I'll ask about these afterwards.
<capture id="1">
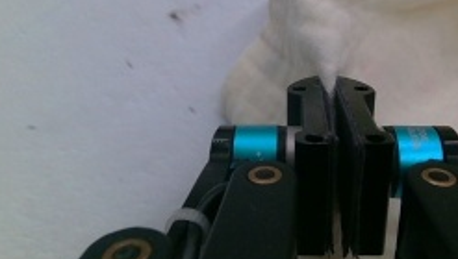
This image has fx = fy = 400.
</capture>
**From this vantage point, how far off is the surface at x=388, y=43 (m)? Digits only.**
0.138

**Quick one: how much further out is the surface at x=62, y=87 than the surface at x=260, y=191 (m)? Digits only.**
0.088

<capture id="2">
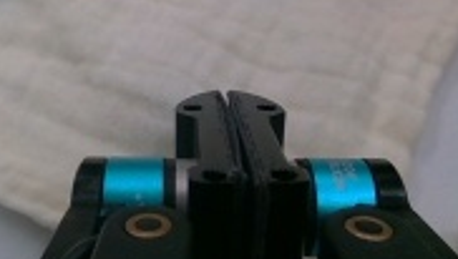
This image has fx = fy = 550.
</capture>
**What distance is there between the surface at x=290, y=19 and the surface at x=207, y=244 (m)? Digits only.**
0.077

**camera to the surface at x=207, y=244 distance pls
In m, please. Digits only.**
0.080

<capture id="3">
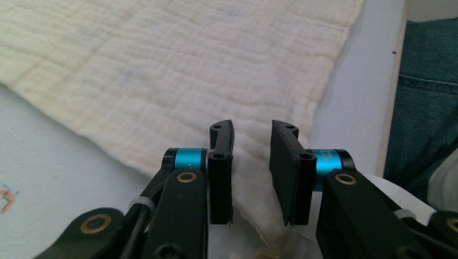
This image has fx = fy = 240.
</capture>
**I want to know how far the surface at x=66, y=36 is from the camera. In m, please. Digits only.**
0.154

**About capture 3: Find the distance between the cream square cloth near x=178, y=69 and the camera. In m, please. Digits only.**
0.142

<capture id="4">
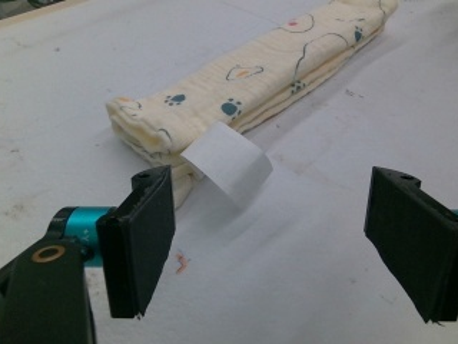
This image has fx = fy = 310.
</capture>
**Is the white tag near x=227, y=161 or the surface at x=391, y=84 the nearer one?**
white tag near x=227, y=161

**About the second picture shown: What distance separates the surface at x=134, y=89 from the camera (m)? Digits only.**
0.127

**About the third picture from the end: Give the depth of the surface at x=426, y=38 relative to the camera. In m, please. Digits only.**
0.140

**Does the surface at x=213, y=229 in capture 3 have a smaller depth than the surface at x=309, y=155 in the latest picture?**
yep

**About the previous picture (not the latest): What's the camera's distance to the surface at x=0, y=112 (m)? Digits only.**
0.125

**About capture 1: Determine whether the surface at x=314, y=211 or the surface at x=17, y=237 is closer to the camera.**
surface at x=314, y=211

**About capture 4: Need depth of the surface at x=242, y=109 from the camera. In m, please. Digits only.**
0.205

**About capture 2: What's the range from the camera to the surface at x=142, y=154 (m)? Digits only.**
0.107

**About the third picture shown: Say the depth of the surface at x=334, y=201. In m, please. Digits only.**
0.063

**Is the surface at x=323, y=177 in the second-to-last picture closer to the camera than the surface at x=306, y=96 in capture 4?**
yep

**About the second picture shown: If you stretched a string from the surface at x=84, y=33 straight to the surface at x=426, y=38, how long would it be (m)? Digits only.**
0.085

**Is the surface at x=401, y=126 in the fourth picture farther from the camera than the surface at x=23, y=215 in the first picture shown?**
yep

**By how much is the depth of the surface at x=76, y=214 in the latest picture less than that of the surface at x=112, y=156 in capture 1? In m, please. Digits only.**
0.059

